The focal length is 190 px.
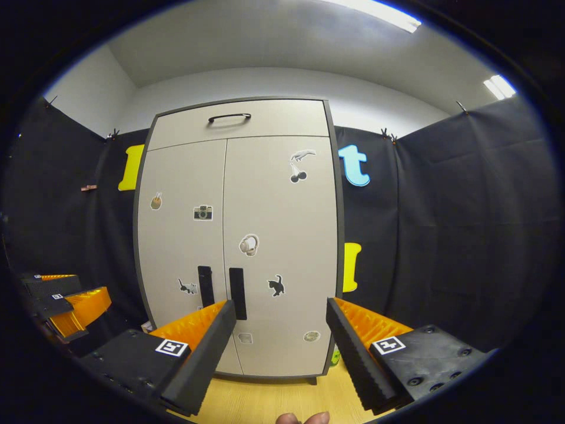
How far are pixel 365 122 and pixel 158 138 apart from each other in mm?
1330

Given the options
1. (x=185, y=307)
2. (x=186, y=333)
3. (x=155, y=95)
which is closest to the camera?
(x=186, y=333)

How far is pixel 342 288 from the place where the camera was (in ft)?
1.221

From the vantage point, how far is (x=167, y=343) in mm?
59

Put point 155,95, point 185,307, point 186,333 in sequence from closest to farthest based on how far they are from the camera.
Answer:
1. point 186,333
2. point 185,307
3. point 155,95

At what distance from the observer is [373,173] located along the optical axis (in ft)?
3.437

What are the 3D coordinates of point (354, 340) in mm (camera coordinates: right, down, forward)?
(40, 79, 75)

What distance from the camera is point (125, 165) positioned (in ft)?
2.590

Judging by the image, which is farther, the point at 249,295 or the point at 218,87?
the point at 218,87

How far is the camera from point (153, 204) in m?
0.393

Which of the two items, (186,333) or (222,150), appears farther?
(222,150)

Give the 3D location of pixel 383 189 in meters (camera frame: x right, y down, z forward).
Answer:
(0.609, -0.158, 1.022)

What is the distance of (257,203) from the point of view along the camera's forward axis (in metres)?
0.399

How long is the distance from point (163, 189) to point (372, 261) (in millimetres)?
1137

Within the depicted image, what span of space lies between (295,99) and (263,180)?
0.972ft

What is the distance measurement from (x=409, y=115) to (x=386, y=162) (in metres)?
0.884

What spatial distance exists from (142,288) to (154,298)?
0.155 ft

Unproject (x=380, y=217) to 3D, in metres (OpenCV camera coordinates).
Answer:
(0.588, 0.031, 1.028)

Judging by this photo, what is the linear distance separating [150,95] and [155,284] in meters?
1.731

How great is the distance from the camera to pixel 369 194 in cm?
105.1

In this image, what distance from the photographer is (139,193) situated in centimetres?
39.8

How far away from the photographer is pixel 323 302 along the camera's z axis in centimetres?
37.5
